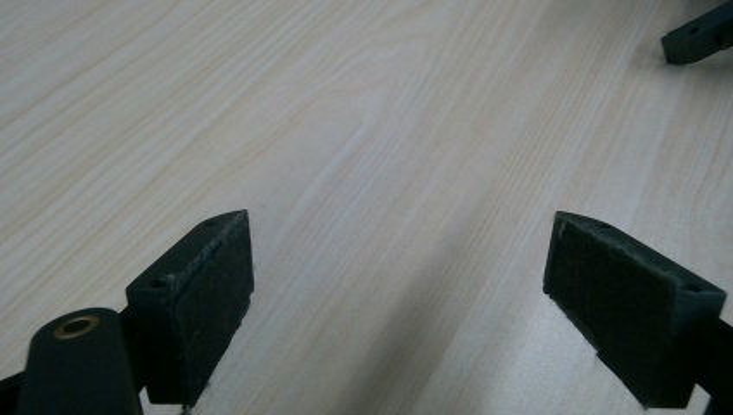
From the camera's viewpoint, the closer of the spot at pixel [507, 85] and the spot at pixel [505, 386] is the spot at pixel [505, 386].
For the spot at pixel [664, 353] versus the spot at pixel [552, 101], closer to the camera is the spot at pixel [664, 353].
The depth at the spot at pixel [180, 365] is 7 cm.
The vector from the spot at pixel [664, 353] to the spot at pixel [552, 101] has a length of 15 cm.
The actual distance between the spot at pixel [78, 28] and the spot at pixel [180, 365] is close to 23 cm.
